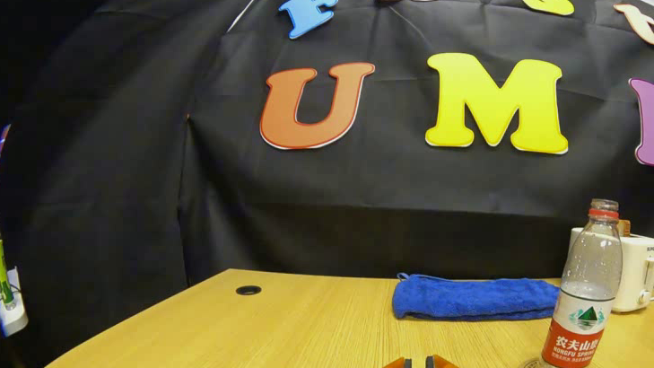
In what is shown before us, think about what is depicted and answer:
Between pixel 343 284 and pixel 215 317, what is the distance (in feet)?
0.951

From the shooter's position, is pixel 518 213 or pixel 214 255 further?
pixel 214 255

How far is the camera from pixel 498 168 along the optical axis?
543mm

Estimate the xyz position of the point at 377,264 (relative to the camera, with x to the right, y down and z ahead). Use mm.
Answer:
(110, 204, 613)

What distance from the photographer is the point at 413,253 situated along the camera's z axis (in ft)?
1.927

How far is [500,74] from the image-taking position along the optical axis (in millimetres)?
563

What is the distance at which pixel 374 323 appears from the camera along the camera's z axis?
0.376 m

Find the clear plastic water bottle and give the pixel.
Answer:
(583, 298)

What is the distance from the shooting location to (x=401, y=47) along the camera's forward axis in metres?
0.687

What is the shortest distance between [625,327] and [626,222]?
9.52 inches

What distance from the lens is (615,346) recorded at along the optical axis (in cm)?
16.3

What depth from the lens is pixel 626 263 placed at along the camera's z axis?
0.257 m

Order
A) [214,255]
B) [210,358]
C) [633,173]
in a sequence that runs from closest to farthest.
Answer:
[210,358] < [633,173] < [214,255]

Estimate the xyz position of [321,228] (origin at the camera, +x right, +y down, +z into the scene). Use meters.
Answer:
(-0.013, 0.114, 0.657)

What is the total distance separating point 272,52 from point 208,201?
535 millimetres

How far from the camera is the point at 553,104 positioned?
0.504 metres

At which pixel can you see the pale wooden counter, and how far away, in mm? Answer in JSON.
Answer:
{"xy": [227, 365], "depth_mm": 257}

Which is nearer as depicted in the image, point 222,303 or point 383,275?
point 222,303

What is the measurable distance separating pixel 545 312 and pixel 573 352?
232 millimetres
